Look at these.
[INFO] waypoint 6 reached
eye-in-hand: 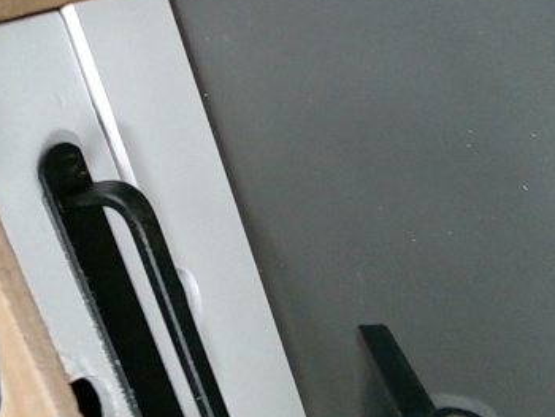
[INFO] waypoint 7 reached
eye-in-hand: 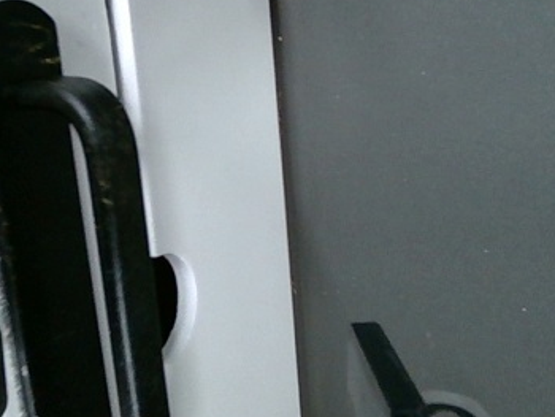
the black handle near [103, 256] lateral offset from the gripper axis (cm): 1.8 left
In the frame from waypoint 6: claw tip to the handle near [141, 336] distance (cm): 12.2
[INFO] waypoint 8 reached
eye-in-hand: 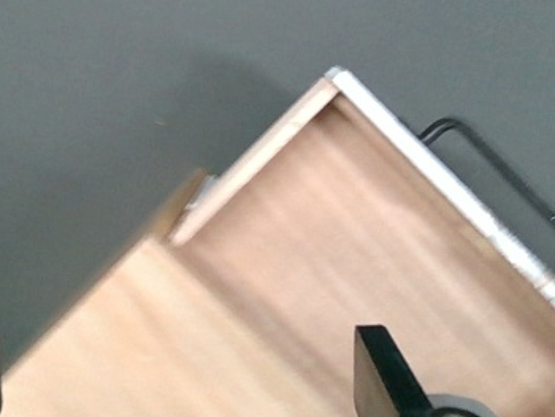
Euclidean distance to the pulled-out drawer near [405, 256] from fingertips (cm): 33.2
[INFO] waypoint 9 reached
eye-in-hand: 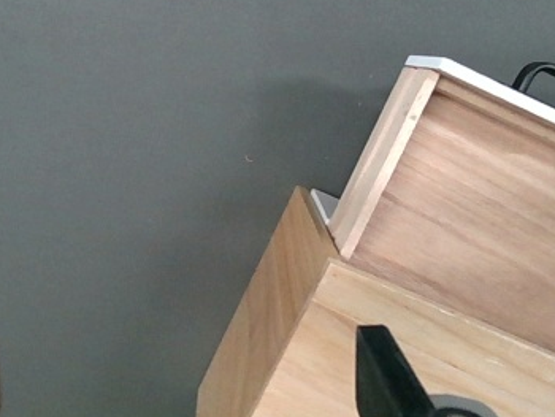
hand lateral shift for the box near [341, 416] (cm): 10.0 right
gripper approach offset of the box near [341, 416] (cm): 26.7
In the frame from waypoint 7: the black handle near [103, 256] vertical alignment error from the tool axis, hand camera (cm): 3.3 up
